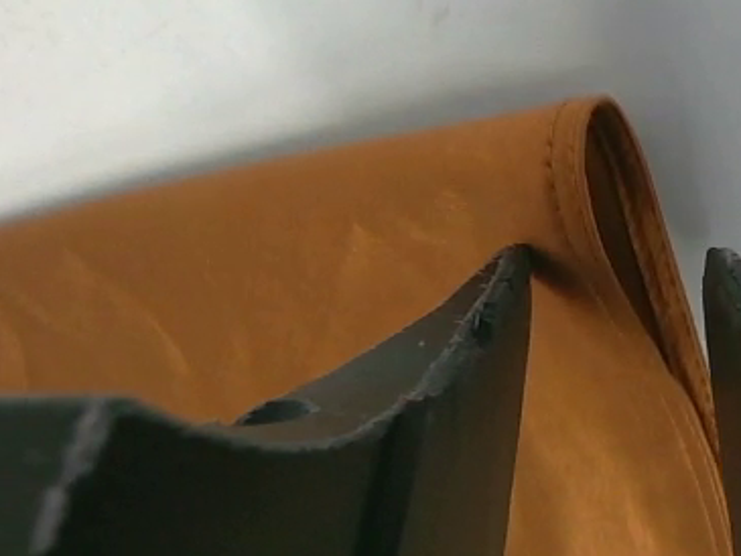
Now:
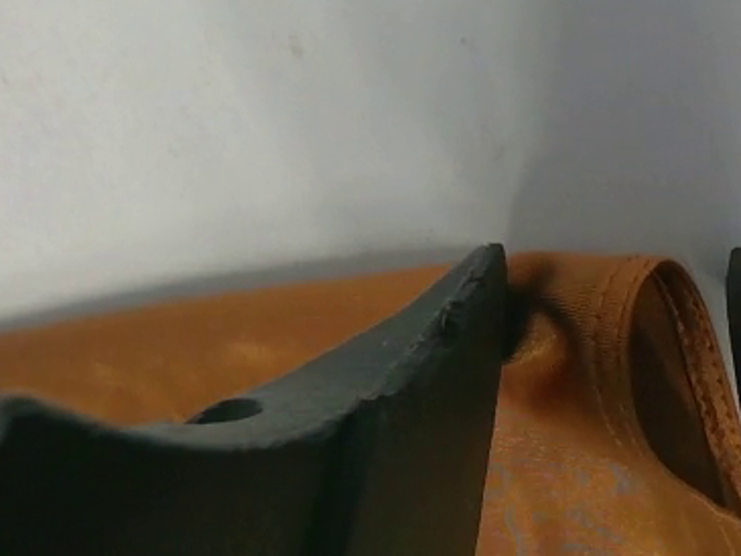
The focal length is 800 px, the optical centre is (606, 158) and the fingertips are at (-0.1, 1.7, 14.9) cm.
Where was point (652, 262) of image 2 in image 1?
[588, 105]
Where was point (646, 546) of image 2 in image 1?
[608, 427]
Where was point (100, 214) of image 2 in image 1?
[71, 106]
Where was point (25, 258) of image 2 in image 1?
[4, 155]
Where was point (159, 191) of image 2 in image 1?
[124, 79]
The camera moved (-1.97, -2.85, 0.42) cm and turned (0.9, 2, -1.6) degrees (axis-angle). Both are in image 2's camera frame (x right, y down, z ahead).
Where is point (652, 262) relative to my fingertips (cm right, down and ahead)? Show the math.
In image 1: (588, 105)
Lens distortion: small
Corrected for the turn = (588, 105) rotated by (-0.9, -2, 1.6) degrees = (561, 117)
Shift in y = 117 - 262 = -145 px
Pixels from centre = 117 - 158 = -41 px
Depth = (focal length * move down - pixels from centre * move ahead) / shift = (800 * (-2.85) - (-41) * 0.42) / (-145) = (-2280 - (-17.22)) / (-145) = -2262.78 / (-145) = 15.6 cm
Right of the camera = (x - centre x) * depth / focal length = (652 - 606) * 15.6 / 800 = 0.9 cm
Down from the camera = (y - centre y) * depth / focal length = (262 - 158) * 15.6 / 800 = 2.0 cm
From the fingertips = (right, down, depth) - fingertips = (0.9, 2.0, 15.6) - (-0.1, 1.7, 14.9) = (1.0, 0.3, 0.7) cm
Is that point where the fingertips would close? yes
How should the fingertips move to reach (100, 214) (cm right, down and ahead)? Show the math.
In image 1: (71, 106)
Lens distortion: small
Corrected for the turn = (71, 106) rotated by (-0.9, -2, 1.6) degrees = (32, 102)
Shift in y = 102 - 214 = -112 px
Pixels from centre = 102 - 158 = -56 px
Depth = (focal length * move down - pixels from centre * move ahead) / shift = (800 * (-2.85) - (-56) * 0.42) / (-112) = (-2280 - (-23.52)) / (-112) = -2256.48 / (-112) = 20.1 cm
Right of the camera = (x - centre x) * depth / focal length = (100 - 606) * 20.1 / 800 = -12.7 cm
Down from the camera = (y - centre y) * depth / focal length = (214 - 158) * 20.1 / 800 = 1.4 cm
From the fingertips = (right, down, depth) - fingertips = (-12.7, 1.4, 20.1) - (-0.1, 1.7, 14.9) = (-12.6, -0.3, 5.2) cm
Is that point where the fingertips would close? no
